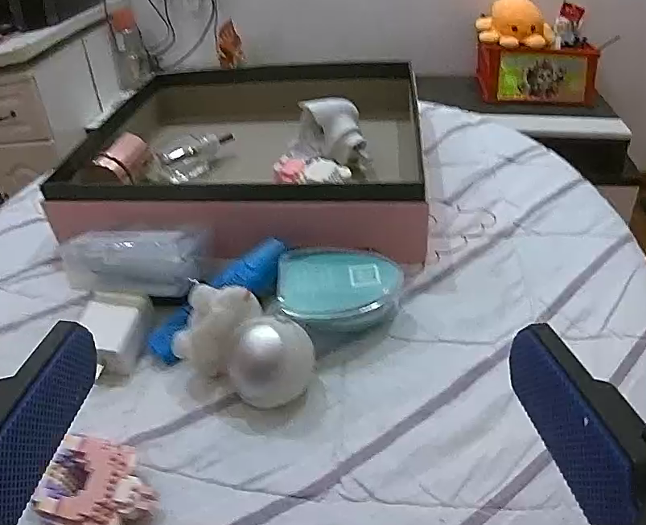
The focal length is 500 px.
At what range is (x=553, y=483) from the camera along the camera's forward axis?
0.633 ft

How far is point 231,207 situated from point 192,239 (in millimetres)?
34

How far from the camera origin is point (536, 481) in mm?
195

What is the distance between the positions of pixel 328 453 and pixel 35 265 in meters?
0.27

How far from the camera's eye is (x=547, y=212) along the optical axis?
0.34 meters

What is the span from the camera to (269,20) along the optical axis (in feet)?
4.46

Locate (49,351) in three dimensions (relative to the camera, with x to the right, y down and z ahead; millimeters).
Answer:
(-56, 20, 92)

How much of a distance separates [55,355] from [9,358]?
23.4cm

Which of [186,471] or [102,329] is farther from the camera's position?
[102,329]

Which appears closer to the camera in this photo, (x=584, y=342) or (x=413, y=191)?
(x=584, y=342)

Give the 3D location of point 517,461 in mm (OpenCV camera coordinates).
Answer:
(90, 94, 205)

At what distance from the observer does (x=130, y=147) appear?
393mm

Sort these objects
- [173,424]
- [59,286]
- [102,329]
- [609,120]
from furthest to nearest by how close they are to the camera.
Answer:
[609,120]
[59,286]
[102,329]
[173,424]

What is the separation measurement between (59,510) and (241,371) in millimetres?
112

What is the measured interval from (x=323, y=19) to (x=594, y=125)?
829 mm

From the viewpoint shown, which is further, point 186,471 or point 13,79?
point 13,79

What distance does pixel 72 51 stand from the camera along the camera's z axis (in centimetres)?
114.0

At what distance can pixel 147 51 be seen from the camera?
145.3cm

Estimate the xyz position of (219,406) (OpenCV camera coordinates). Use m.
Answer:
(-0.053, 0.076, 0.249)

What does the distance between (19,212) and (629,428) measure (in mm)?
475

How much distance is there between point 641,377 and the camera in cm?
22.7

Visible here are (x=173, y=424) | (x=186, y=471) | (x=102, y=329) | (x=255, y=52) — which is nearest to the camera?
(x=186, y=471)

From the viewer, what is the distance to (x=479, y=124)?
459mm
